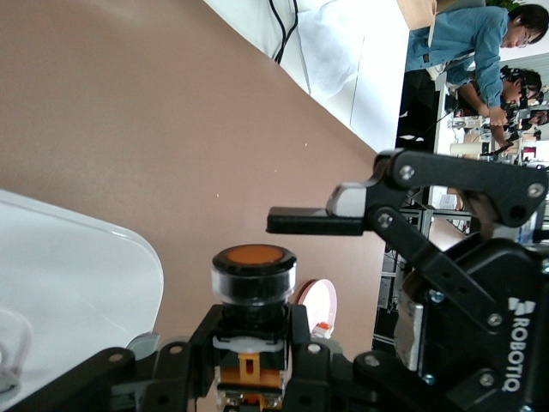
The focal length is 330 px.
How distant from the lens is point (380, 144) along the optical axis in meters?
1.11

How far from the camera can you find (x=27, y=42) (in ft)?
1.12

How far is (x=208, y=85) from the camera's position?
52.7 centimetres

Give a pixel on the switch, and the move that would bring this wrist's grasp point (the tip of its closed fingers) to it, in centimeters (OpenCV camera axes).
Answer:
[253,284], offset (0.1, -3.4, -3.7)

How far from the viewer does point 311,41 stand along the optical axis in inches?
29.89

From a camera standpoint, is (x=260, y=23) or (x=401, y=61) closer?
(x=260, y=23)

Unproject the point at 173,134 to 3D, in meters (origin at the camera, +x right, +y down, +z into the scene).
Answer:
(-0.151, -0.110, 0.483)

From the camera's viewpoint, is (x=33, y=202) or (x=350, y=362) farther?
(x=33, y=202)

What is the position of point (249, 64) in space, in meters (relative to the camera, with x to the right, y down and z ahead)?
(-0.050, -0.261, 0.596)

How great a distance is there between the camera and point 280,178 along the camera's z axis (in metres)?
0.69

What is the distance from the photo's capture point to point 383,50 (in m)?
1.10

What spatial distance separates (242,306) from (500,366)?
0.11 metres

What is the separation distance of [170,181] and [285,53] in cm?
38.9

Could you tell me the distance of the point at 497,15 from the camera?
1.76m

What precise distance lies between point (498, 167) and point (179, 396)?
15.0cm

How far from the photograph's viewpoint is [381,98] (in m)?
1.10

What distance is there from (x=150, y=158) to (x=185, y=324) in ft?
0.85

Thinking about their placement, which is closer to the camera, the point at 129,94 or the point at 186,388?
the point at 186,388
